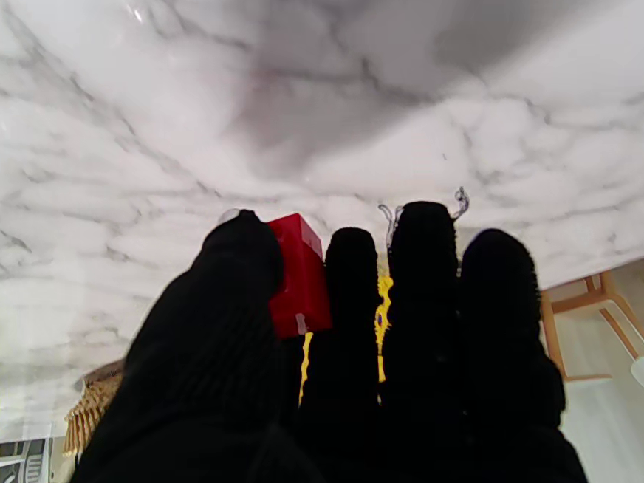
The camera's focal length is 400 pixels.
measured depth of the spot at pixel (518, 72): 13 centimetres
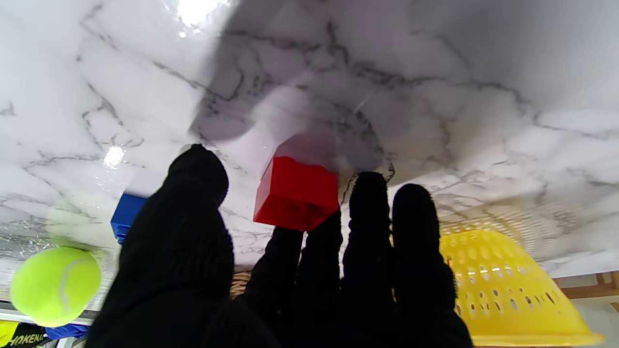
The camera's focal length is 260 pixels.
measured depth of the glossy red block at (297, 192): 11 centimetres
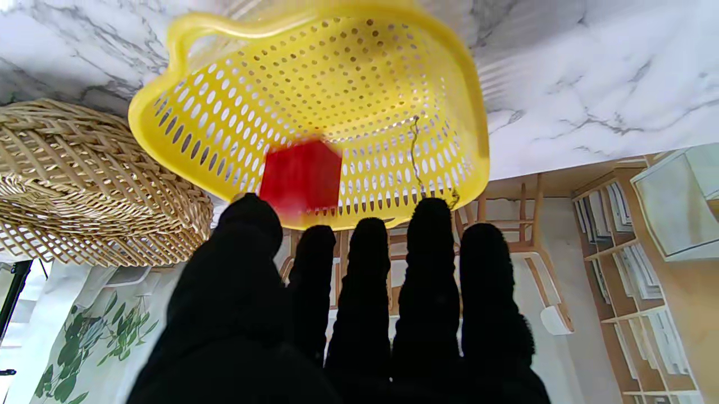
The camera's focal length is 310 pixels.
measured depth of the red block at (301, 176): 21 centimetres
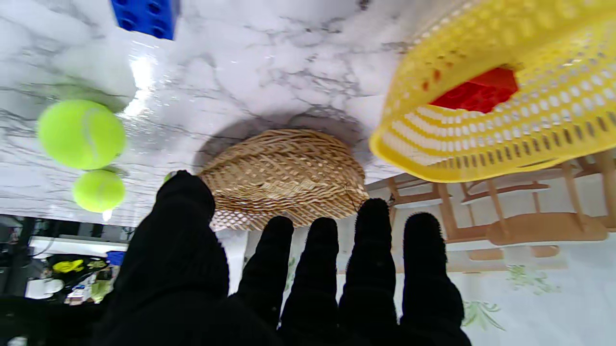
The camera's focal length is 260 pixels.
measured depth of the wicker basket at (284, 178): 26 centimetres
